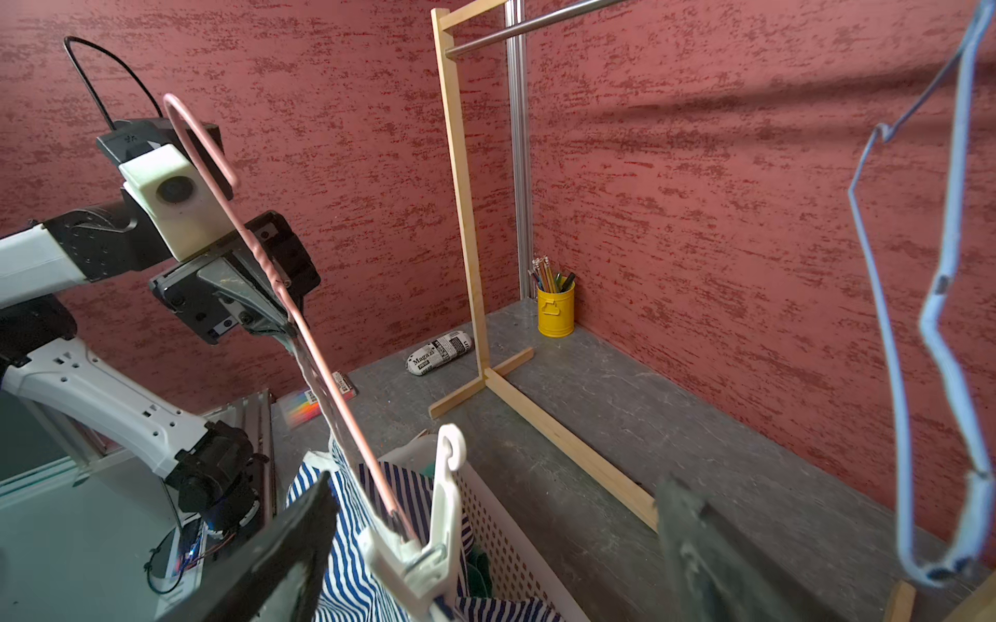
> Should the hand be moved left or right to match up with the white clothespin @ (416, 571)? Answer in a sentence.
Aligning the TCP with the white clothespin @ (416, 571) requires a shift to the left.
